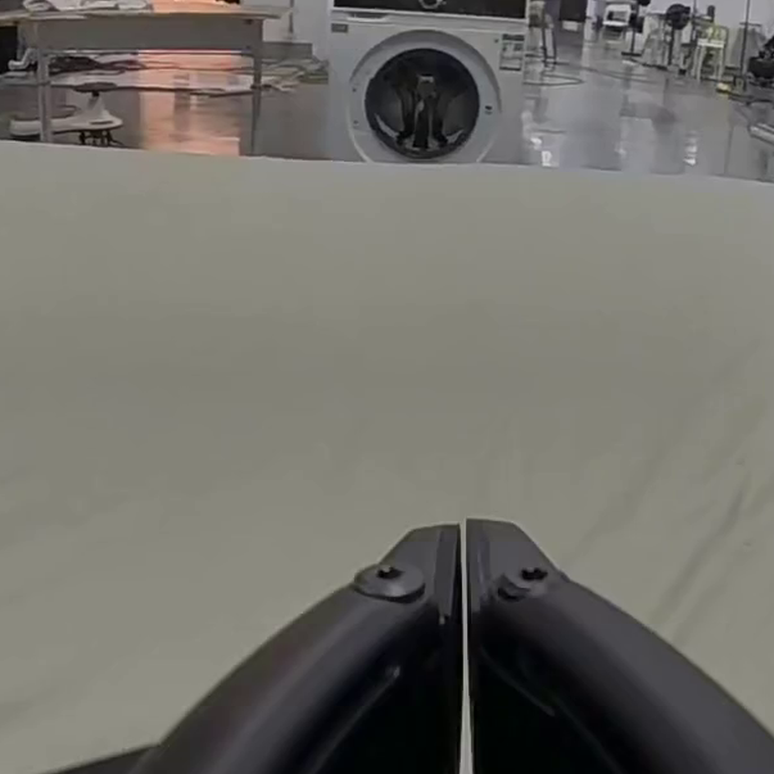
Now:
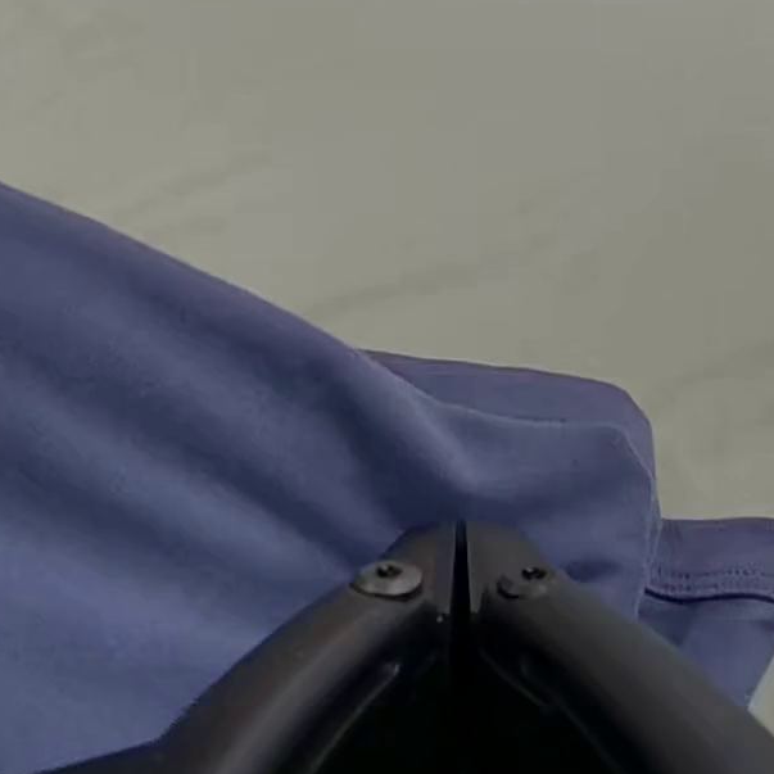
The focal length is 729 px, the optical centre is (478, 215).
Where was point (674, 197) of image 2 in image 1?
[189, 633]
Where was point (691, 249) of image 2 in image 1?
[179, 693]
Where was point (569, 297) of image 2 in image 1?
[72, 742]
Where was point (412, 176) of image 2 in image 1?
out of view
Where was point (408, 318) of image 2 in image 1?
out of view
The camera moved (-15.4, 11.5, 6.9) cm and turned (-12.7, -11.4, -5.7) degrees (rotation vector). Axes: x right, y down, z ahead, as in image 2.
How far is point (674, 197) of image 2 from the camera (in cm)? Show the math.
Match in image 1: (189, 633)
Lens distortion: too large to triangulate
Estimated depth ≈ 25.8 cm
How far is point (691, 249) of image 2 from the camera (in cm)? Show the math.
Match in image 1: (179, 693)
Lens distortion: too large to triangulate
Estimated depth ≈ 23.0 cm
